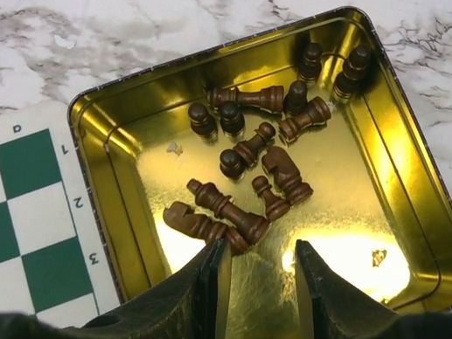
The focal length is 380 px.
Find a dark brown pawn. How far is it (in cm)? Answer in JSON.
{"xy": [250, 224], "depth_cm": 22.2}
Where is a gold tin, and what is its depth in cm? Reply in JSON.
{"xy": [377, 218], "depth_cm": 24.0}
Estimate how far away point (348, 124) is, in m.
0.250
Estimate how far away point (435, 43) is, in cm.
26.4
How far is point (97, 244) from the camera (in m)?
0.236
